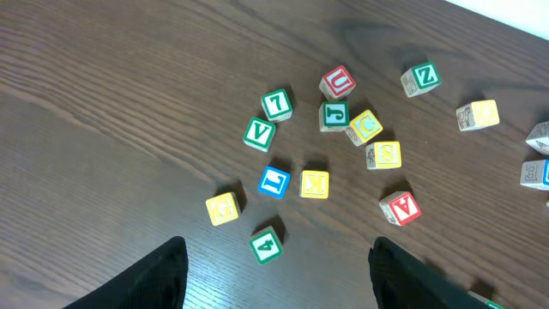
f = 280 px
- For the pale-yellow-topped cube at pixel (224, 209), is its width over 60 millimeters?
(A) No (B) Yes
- A
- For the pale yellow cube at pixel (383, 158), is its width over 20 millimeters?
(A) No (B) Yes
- B
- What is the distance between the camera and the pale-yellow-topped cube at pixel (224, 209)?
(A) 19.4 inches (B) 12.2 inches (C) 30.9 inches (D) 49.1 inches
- B
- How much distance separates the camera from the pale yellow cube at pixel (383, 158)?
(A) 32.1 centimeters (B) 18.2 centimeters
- A
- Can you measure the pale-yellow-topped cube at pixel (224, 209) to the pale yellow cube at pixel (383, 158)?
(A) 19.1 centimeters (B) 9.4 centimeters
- A
